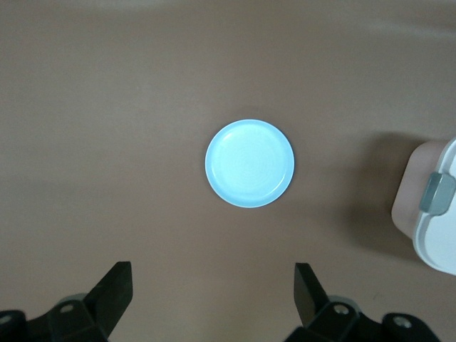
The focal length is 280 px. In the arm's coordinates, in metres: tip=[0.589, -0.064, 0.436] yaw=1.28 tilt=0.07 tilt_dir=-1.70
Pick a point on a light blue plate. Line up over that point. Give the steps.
Light blue plate: pixel (249, 156)
Going straight down, the gripper lands at: (240, 182)
Gap right in the image ≈ 0.020 m
Gap up in the image ≈ 0.056 m
Image right, in the arm's axes = (cos(yaw), sin(yaw)) = (cos(1.28), sin(1.28)) = (0.287, 0.958)
Image up, in the arm's axes = (-sin(yaw), cos(yaw)) = (-0.958, 0.287)
Move = gap right · image right + gap up · image up = 0.020 · (0.287, 0.958) + 0.056 · (-0.958, 0.287) = (-0.048, 0.035) m
Goal = tip + move = (0.589, -0.064) + (-0.048, 0.035) = (0.541, -0.029) m
Length of the move = √((-0.048)² + 0.035²) = 0.059 m
Lined up before moving (within 0.02 m)? 0.059 ≥ 0.02, so no
